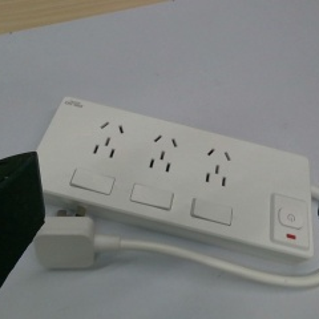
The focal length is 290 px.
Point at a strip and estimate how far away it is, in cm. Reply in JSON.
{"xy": [180, 175], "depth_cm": 21.9}
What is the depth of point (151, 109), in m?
0.277
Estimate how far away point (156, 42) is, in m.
0.324
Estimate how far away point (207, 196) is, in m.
0.214
